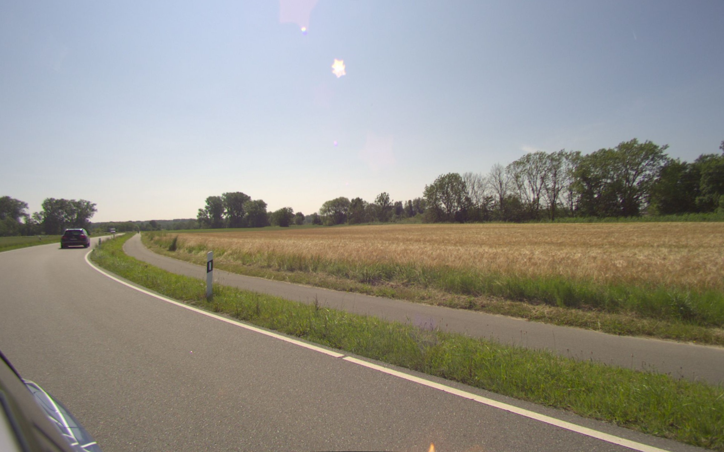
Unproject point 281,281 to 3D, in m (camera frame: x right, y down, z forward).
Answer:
(-2.52, 1.87, 12.64)

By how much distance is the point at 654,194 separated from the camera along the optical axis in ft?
199

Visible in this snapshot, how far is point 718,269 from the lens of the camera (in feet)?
27.1

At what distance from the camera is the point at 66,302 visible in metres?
8.22

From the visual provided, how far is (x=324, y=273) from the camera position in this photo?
503 inches

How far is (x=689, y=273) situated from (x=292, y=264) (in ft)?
36.7

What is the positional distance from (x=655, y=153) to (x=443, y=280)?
70901mm

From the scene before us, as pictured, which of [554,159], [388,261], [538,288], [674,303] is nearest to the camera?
[674,303]

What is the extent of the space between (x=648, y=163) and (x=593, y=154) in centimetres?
840

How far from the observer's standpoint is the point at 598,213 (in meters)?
66.0

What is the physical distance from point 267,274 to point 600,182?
249 feet

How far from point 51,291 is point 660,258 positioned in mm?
16351

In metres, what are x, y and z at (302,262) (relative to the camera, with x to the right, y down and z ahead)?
(-2.00, 1.38, 14.05)

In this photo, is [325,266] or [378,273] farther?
[325,266]

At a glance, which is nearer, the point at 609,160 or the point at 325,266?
the point at 325,266

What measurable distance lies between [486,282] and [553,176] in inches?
3016

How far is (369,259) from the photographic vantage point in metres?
13.3

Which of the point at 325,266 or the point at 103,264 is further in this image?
the point at 103,264

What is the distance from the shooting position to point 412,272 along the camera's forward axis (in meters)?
10.6

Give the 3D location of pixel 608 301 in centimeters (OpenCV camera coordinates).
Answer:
(479, 142, 713)

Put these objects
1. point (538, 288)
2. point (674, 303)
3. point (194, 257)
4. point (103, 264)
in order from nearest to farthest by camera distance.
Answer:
point (674, 303) < point (538, 288) < point (103, 264) < point (194, 257)

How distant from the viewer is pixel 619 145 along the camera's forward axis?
65695 mm

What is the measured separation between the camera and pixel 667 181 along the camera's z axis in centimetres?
6487
